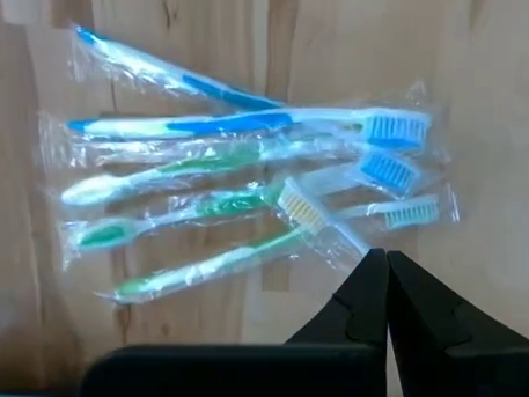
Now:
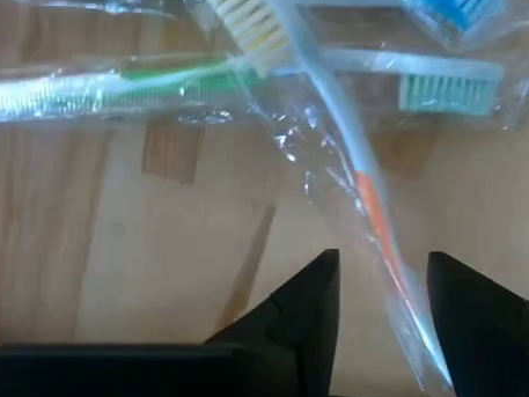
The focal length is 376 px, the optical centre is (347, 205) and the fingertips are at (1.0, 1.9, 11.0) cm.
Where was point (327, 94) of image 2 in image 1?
[345, 232]
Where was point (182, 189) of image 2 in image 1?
[283, 295]
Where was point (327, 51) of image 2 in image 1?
[338, 212]
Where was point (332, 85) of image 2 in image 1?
[346, 227]
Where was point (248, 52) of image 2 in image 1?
[302, 224]
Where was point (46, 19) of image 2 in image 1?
[212, 230]
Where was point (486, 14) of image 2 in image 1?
[412, 181]
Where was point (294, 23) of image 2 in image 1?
[323, 206]
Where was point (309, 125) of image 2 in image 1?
[342, 250]
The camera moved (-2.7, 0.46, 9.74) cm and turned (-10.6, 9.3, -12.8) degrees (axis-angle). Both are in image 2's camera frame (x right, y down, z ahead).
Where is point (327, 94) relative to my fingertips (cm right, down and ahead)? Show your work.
In image 1: (345, 232)
Lens distortion: small
Corrected for the turn = (345, 232) rotated by (10.6, -9.3, 12.8) degrees = (285, 154)
Parallax in y = 154 − 94 = 60 px
Pixels from centre = 154 − 205 = -51 px
Depth = (focal length × move down − pixels from centre × move ahead) / parallax = (376 × 0.46 − (-51) × 9.74) / 60 = (172.96 − (-496.74)) / 60 = 669.7 / 60 = 11.2 cm
Right of the camera = (x − centre x) × depth / focal length = (327 − 347) × 11.2 / 376 = -0.6 cm
Down from the camera = (y − centre y) × depth / focal length = (94 − 205) × 11.2 / 376 = -3.3 cm
Offset = (right, down, depth) − fingertips = (-0.6, -3.3, 11.2) − (1.0, 1.9, 11.0) = (-1.6, -5.2, 0.2) cm
Between the fingers? no
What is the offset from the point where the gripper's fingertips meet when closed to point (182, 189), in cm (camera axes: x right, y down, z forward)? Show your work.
In image 1: (283, 295)
Lens distortion: small
Corrected for the turn = (283, 295) rotated by (10.6, -9.3, 12.8) degrees = (209, 203)
Parallax in x = 209 − 182 = 27 px
Pixels from centre = 209 − 347 = -138 px
Depth = (focal length × move right − pixels from centre × move ahead) / parallax = (376 × (-2.7) − (-138) × 9.74) / 27 = (-1015.2 − (-1344.12)) / 27 = 328.92 / 27 = 12.2 cm
Right of the camera = (x − centre x) × depth / focal length = (182 − 347) × 12.2 / 376 = -5.4 cm
Down from the camera = (y − centre y) × depth / focal length = (189 − 205) × 12.2 / 376 = -0.5 cm
Offset = (right, down, depth) − fingertips = (-5.4, -0.5, 12.2) − (1.0, 1.9, 11.0) = (-6.4, -2.4, 1.2) cm
Between the fingers? no
